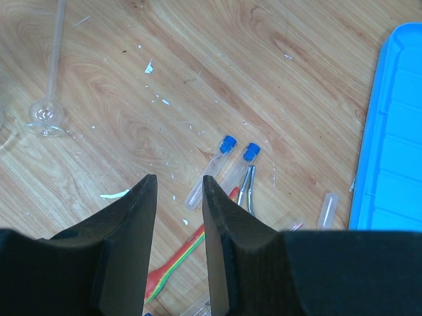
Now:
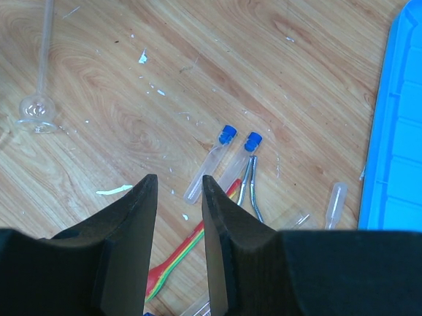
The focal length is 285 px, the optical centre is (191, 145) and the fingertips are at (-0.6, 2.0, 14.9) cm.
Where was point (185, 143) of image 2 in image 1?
[187, 151]
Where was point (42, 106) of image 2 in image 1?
[51, 110]
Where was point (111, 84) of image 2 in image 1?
[117, 92]
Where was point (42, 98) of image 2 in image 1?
[51, 103]
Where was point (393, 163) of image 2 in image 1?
[381, 177]
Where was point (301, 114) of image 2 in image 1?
[297, 128]
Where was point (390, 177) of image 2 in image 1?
[377, 189]
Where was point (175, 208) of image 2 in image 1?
[176, 213]
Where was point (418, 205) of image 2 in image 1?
[402, 216]
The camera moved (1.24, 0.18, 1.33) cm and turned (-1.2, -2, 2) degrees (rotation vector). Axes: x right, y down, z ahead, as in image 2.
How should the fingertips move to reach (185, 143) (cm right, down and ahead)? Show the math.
Same point in image 1: (187, 151)
Lens distortion: small
Corrected for the turn = (187, 151) rotated by (1.2, 2, -2) degrees = (197, 145)
Shift in x = 197 - 185 = 12 px
Pixels from centre = 197 - 191 = 6 px
Depth = (focal length * move right - pixels from centre * move ahead) / shift = (285 * 1.24 - 6 * 1.33) / 12 = (353.4 - 7.98) / 12 = 345.42 / 12 = 28.8 cm
Right of the camera = (x - centre x) * depth / focal length = (185 - 191) * 28.8 / 285 = -0.6 cm
Down from the camera = (y - centre y) * depth / focal length = (143 - 145) * 28.8 / 285 = -0.2 cm
From the fingertips = (right, down, depth) - fingertips = (-0.6, -0.2, 28.8) - (-0.6, 2.0, 14.9) = (0.0, -2.2, 13.9) cm
Would the fingertips close on that exact spot? no
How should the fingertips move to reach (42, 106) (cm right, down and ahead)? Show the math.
Same point in image 1: (51, 110)
Lens distortion: small
Corrected for the turn = (51, 110) rotated by (1.2, 2, -2) degrees = (62, 109)
Shift in x = 62 - 42 = 20 px
Pixels from centre = 62 - 191 = -129 px
Depth = (focal length * move right - pixels from centre * move ahead) / shift = (285 * 1.24 - (-129) * 1.33) / 20 = (353.4 - (-171.57)) / 20 = 524.97 / 20 = 26.2 cm
Right of the camera ≈ -13.8 cm
Down from the camera ≈ -3.7 cm
From the fingertips = (right, down, depth) - fingertips = (-13.8, -3.7, 26.2) - (-0.6, 2.0, 14.9) = (-13.2, -5.7, 11.3) cm
Would the fingertips close on that exact spot? no
